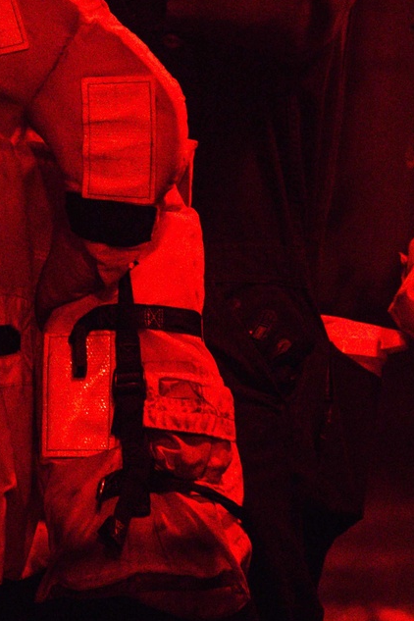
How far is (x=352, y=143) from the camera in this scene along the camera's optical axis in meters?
15.4

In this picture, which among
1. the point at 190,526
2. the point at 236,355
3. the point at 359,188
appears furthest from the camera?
the point at 359,188

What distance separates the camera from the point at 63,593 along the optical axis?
3.88 metres

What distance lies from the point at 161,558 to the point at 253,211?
96 centimetres

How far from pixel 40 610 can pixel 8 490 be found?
1.71 feet

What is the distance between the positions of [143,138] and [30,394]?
32 centimetres

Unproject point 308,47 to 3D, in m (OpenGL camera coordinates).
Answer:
(0.12, 0.31, -4.45)

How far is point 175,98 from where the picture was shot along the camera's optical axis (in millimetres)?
3992

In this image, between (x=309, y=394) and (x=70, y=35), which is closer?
(x=70, y=35)

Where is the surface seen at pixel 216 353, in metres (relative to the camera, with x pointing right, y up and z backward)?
(0.01, -0.05, -4.53)

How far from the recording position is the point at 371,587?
44.7 feet

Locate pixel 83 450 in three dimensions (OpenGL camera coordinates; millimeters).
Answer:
(-128, -145, -3864)

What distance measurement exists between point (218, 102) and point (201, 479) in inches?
34.8

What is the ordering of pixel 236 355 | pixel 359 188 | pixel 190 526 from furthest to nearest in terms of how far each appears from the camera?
pixel 359 188 → pixel 236 355 → pixel 190 526

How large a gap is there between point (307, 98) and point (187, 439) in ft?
3.22

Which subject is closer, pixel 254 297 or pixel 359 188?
pixel 254 297

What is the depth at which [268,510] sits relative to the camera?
178 inches

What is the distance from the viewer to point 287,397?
183 inches

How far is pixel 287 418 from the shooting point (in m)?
4.63

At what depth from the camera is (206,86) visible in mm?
4671

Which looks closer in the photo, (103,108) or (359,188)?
(103,108)

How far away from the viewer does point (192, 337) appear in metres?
4.06

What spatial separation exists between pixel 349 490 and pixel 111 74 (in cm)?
97
